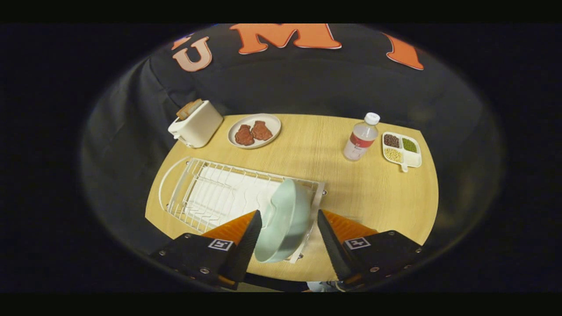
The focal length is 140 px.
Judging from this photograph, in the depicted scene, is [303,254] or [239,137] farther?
[239,137]

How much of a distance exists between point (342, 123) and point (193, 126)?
0.533 metres

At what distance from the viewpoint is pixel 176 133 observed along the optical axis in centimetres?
41.1

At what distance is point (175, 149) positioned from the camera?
56.3cm

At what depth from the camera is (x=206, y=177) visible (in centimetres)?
43.3

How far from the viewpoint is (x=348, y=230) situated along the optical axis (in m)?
0.095

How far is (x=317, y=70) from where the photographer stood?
0.344 metres

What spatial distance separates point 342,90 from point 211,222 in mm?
625

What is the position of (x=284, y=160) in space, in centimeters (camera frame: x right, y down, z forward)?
(-0.1, -1.0, 42.8)

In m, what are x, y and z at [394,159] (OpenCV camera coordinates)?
(0.341, -0.017, 0.353)

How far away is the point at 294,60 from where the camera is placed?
0.328 meters

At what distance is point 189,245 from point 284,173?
13.89 inches

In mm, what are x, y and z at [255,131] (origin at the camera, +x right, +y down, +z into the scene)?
(-104, -132, 484)

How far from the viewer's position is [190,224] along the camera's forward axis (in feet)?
1.191

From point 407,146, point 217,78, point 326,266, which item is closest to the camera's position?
point 326,266

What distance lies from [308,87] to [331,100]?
0.093 meters

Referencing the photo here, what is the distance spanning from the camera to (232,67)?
37.9 centimetres

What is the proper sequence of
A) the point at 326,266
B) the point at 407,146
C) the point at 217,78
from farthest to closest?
the point at 217,78
the point at 407,146
the point at 326,266

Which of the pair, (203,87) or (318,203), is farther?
(203,87)

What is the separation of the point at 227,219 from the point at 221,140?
337 millimetres

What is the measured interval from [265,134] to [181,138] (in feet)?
1.088

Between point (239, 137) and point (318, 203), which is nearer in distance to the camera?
point (318, 203)

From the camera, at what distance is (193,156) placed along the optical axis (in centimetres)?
51.1
